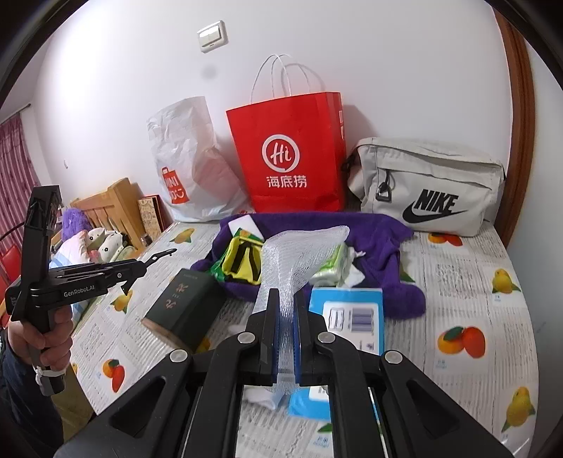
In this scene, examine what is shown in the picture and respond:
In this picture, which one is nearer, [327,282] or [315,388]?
[315,388]

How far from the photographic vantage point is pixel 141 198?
34.36 inches

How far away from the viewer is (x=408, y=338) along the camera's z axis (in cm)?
23.5

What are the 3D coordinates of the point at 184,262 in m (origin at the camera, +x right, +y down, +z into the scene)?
(-0.229, 0.051, 0.450)

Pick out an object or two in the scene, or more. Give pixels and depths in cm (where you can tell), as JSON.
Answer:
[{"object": "table", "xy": [475, 309]}, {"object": "dark green box", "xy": [183, 309], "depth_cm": 26.3}]

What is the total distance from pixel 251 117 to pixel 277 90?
0.451 feet

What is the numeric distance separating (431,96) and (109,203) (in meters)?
1.412

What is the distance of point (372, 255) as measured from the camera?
0.356m

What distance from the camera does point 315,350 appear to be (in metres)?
0.071

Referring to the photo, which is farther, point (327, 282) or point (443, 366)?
point (327, 282)

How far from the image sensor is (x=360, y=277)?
0.293 m

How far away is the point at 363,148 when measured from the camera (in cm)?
38.6

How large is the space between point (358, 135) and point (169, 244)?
0.558 meters

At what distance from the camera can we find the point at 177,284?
12.00 inches

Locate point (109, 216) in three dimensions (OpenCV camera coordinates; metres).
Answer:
(-1.108, -0.146, 1.019)

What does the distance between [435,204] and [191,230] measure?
583mm

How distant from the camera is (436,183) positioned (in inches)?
12.96

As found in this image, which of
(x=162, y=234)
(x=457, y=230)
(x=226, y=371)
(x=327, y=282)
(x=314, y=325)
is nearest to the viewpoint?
(x=226, y=371)
